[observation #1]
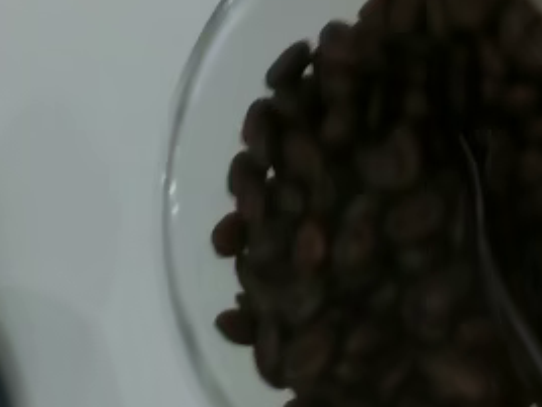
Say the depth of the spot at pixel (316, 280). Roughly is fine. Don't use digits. One hundred ninety-seven millimetres
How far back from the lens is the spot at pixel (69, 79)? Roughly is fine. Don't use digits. Three hundred sixty-six millimetres
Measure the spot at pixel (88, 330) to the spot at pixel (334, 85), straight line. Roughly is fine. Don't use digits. One hundred eighty-one millimetres
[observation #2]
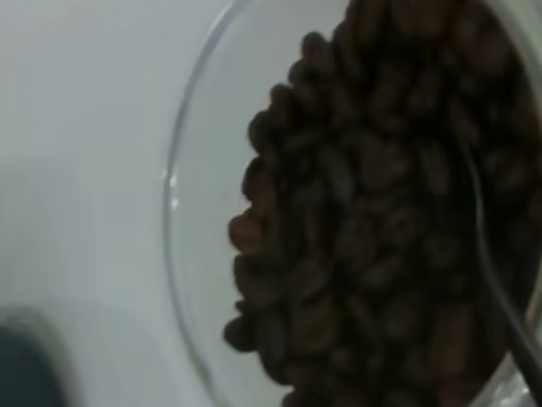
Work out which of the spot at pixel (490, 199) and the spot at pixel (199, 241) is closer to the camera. The spot at pixel (490, 199)
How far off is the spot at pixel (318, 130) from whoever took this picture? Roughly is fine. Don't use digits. Two hundred thirteen millimetres
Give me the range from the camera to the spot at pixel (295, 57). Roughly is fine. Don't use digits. Two hundred seventeen millimetres
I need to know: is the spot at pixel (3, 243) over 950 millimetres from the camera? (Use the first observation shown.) No
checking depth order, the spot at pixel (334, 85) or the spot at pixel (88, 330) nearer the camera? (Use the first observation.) The spot at pixel (334, 85)
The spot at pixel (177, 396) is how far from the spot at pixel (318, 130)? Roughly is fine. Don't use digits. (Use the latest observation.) One hundred fifty-two millimetres
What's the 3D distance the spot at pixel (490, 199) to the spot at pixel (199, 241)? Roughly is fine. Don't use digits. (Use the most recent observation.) Sixty millimetres
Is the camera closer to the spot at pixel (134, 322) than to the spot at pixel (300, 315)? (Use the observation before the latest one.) No
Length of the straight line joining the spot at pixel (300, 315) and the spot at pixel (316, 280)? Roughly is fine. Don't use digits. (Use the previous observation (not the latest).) Six millimetres
